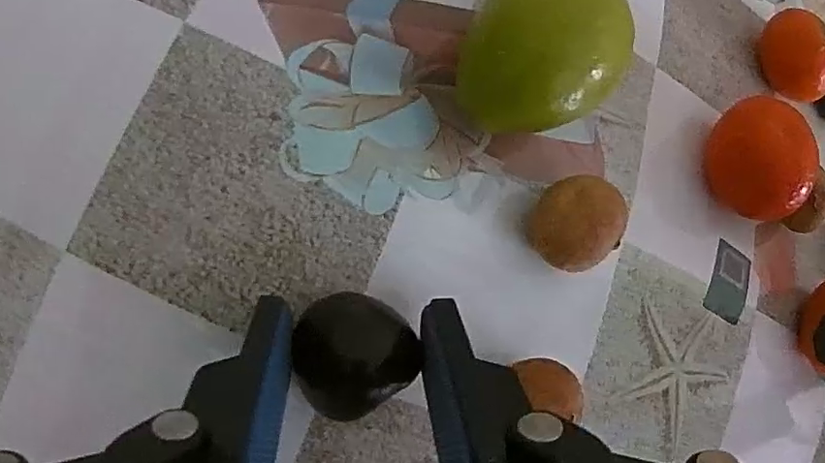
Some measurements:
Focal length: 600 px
> I'm about to grab the small dark plum seen at (356, 352). How wide is it?
A) 1.2 cm
B) 2.6 cm
B)
> Distance of the green mango seen at (543, 47) from the lens?
A) 12.9 cm
B) 2.0 cm
C) 6.9 cm
D) 3.7 cm
A)
> camera to the small dark plum seen at (356, 352) distance pls
A) 11.2 cm
B) 6.5 cm
A)
